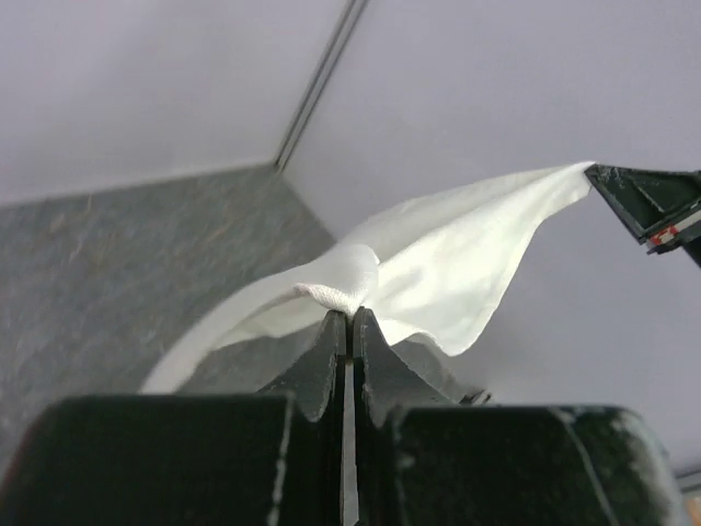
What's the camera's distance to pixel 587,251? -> 70.9 cm.
